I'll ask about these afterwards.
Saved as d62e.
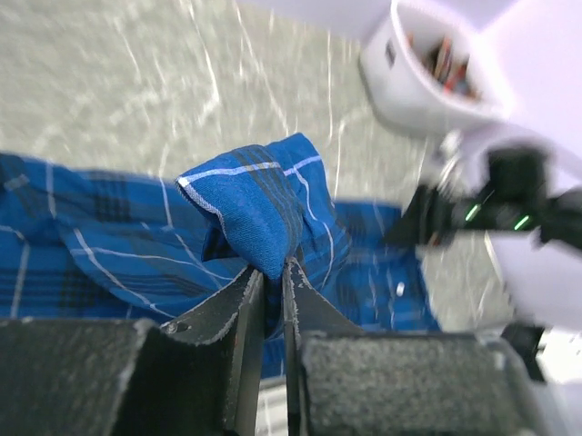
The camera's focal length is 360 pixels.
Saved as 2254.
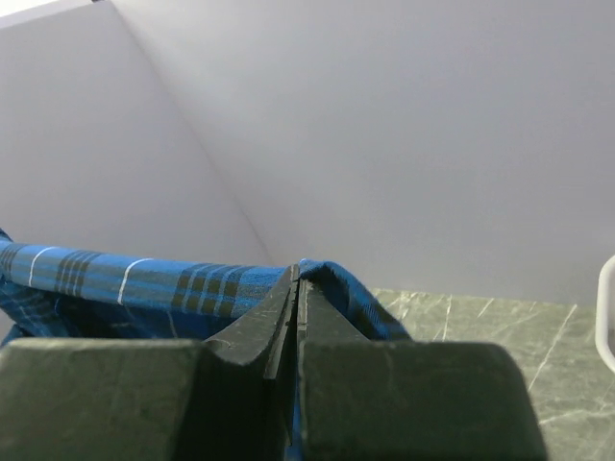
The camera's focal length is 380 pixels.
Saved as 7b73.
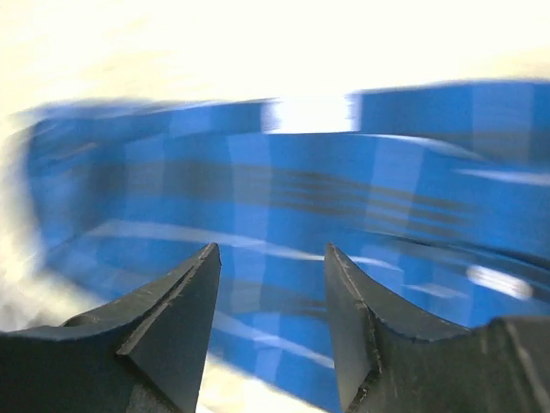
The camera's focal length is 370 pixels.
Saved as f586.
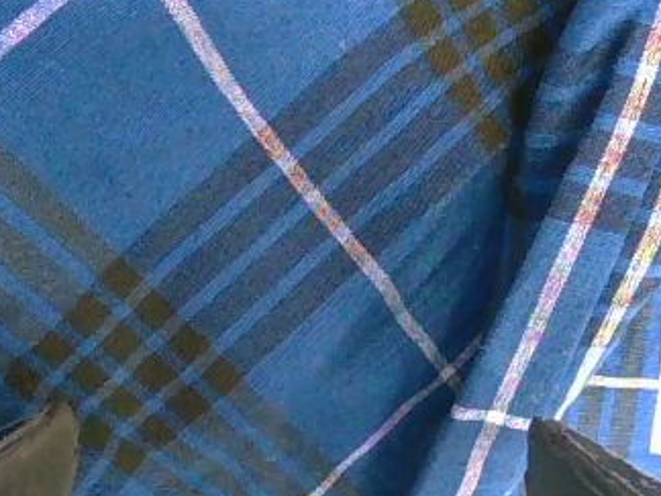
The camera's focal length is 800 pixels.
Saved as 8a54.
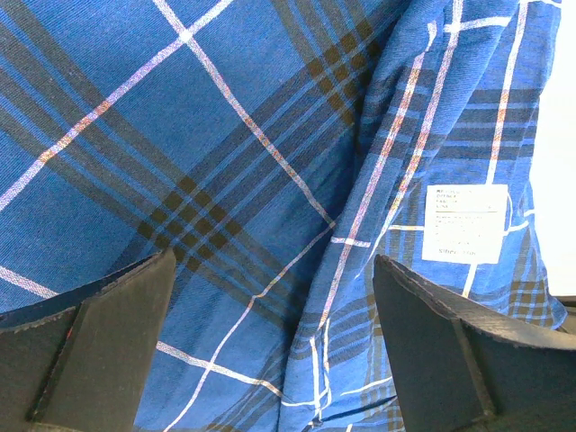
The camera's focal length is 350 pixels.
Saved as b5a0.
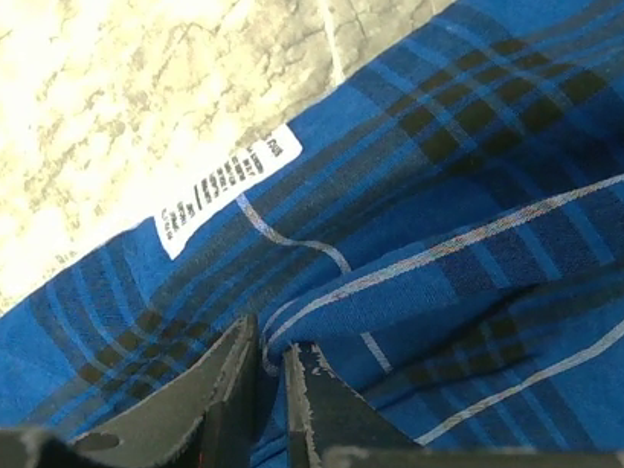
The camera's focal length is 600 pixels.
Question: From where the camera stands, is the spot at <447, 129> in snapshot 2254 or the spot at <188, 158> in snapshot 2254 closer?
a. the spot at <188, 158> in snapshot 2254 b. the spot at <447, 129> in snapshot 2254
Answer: b

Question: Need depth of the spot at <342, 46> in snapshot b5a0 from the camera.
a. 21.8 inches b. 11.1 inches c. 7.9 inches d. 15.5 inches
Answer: c

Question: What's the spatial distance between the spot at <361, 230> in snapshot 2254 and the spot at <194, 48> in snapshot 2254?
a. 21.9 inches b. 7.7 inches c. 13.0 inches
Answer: a

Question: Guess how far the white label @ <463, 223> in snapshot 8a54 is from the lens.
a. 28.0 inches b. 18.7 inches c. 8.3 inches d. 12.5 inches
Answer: c

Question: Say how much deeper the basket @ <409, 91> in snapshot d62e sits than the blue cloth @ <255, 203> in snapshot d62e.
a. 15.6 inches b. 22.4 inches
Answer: b

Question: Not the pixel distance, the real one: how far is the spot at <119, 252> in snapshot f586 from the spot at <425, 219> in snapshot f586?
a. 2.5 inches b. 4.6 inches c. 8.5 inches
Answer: a

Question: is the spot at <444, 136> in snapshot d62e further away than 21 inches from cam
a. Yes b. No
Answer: a

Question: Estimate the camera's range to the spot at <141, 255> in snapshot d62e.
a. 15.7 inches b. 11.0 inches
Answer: a

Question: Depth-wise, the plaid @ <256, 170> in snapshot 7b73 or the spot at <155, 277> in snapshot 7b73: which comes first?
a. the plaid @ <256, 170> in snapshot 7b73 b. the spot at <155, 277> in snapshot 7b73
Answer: a

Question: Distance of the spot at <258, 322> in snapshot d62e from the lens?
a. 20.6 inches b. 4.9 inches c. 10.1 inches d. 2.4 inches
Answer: b

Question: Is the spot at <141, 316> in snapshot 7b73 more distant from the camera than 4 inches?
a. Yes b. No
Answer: b

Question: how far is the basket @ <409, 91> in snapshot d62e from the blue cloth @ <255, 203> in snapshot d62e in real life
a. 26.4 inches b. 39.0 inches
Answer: a

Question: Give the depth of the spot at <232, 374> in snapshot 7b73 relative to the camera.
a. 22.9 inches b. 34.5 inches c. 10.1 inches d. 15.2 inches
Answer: d

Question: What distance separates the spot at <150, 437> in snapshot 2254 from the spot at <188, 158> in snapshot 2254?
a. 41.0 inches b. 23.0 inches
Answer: a

